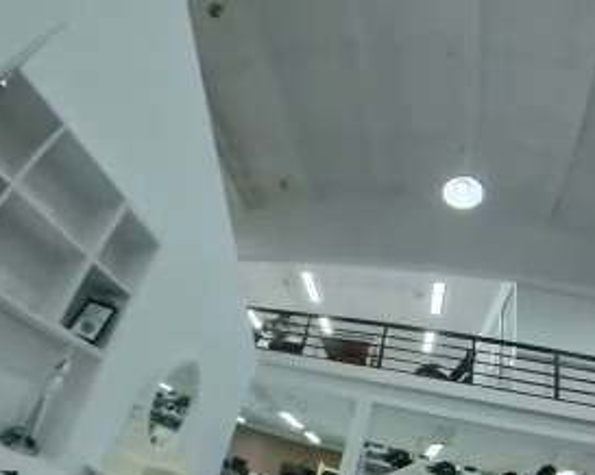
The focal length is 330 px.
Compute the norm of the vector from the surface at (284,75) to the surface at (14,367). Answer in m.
5.14
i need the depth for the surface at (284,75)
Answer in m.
5.12
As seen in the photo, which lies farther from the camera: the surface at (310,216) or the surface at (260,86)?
surface at (310,216)
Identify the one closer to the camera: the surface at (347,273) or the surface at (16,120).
surface at (16,120)
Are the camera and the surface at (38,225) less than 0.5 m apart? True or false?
false
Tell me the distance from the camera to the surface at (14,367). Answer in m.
0.99
